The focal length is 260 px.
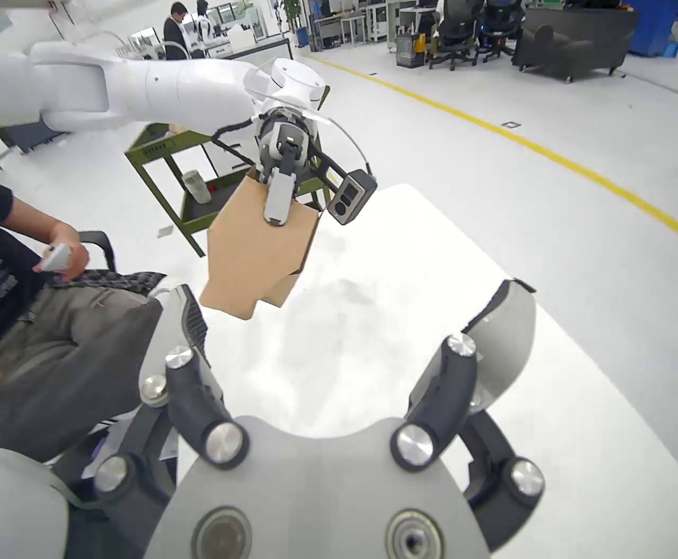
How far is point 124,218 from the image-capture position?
208.9 cm

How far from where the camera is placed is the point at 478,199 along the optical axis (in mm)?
1476

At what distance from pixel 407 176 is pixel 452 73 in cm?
259.5

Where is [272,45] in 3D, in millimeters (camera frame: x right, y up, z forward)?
(-262, 1158, 1233)

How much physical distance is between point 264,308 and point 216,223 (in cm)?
30.9

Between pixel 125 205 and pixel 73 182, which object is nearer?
pixel 125 205

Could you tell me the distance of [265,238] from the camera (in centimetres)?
22.0

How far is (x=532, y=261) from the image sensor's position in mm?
1127

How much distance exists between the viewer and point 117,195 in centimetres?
243.9

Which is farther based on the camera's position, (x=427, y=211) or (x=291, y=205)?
(x=427, y=211)

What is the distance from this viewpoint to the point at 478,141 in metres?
1.91

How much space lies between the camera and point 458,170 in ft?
5.59

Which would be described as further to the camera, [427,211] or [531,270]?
[531,270]

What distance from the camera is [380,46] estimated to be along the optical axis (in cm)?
467.2

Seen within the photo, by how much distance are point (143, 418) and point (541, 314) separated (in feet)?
1.59

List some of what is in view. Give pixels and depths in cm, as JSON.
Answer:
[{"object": "seated person", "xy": [58, 317], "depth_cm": 56.6}, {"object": "green metal cart", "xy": [175, 174], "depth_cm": 107.9}, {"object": "carton", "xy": [253, 255], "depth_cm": 21.5}]

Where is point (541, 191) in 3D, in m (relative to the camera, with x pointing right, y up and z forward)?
(1.305, 0.485, 1.416)

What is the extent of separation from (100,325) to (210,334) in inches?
12.63
